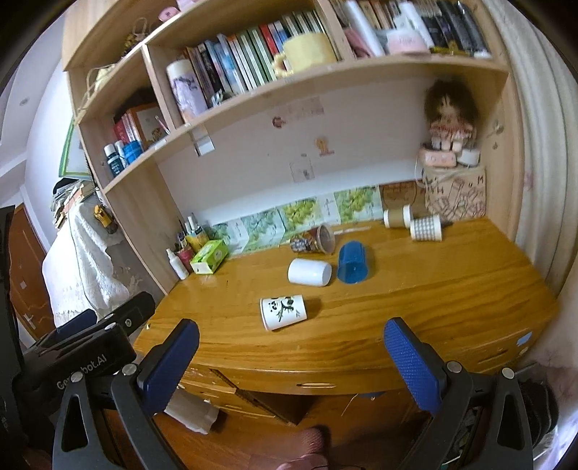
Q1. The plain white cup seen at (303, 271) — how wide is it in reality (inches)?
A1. around 2 inches

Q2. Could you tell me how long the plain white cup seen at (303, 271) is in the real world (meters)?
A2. around 0.10 meters

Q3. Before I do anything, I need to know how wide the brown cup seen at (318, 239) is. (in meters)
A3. around 0.06 meters

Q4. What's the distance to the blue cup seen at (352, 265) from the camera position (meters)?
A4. around 0.47 meters

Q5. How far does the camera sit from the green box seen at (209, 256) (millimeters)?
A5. around 719 millimeters

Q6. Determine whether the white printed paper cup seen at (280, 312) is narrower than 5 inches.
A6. yep

